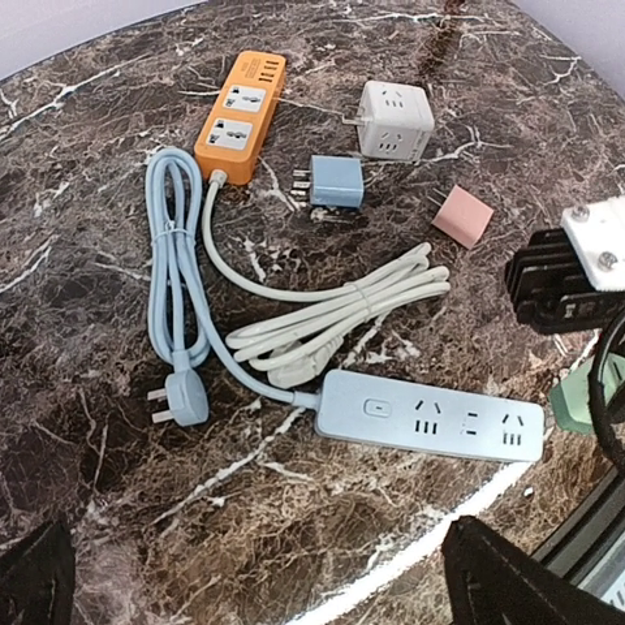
Q: With x set to the white cube socket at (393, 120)'s center column, would img[:, x:] contain the orange power strip's center?
A: No.
Q: To drag the pink block at (464, 218) toward the middle of the image, which side of it do you hold, right or left?
A: Left.
Q: When pixel columns are numbered from the left, which object has the smaller column index, the pink block at (464, 218) or the orange power strip?
A: The orange power strip.
Q: Compared with the white cube socket, does the pink block at (464, 218) have more room between it and the photo's top edge?
A: Yes.
